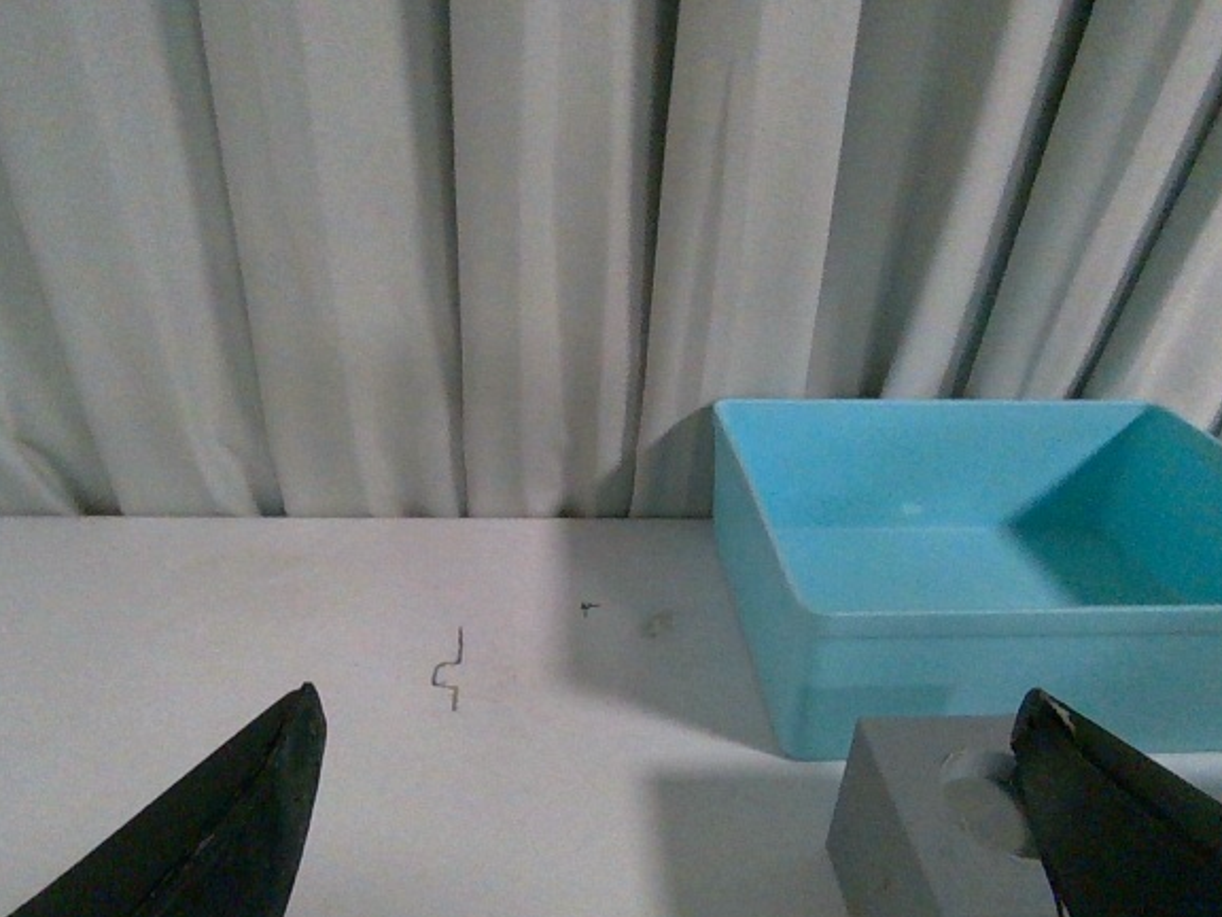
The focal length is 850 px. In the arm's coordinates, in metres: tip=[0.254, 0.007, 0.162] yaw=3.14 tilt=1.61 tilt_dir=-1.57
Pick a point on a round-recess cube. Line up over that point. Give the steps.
Round-recess cube: at (936, 890)
Where the gripper would land: below the image
Gap right in the image ≈ 0.119 m
Gap up in the image ≈ 0.110 m
Image right, in the arm's axes = (cos(yaw), sin(yaw)) = (cos(3.14), sin(3.14)) = (-1.000, 0.002)
Image up, in the arm's axes = (-sin(yaw), cos(yaw)) = (-0.002, -1.000)
Move = gap right × image right + gap up × image up = 0.119 × (-1.000, 0.002) + 0.110 × (-0.002, -1.000) = (-0.119, -0.110) m
New position = tip + move = (0.254, 0.007) + (-0.119, -0.110) = (0.135, -0.103) m
Length of the move = √((-0.119)² + (-0.110)²) = 0.162 m
Lined up to begin with (within 0.02 m)? 0.162 ≥ 0.02, so no
